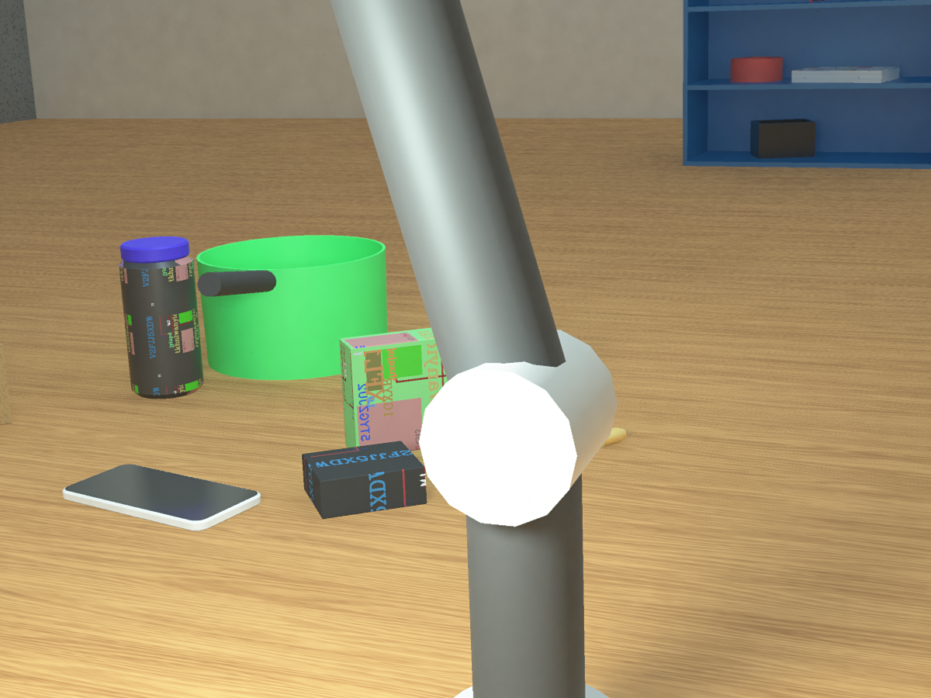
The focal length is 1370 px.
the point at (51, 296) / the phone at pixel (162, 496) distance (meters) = 0.88
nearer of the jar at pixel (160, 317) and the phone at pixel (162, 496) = phone
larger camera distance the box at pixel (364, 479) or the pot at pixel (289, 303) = pot
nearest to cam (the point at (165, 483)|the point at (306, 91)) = point at (165, 483)
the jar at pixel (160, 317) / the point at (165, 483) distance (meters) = 0.28
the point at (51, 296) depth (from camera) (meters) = 1.85
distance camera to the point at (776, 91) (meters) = 3.04
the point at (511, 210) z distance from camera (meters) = 0.59
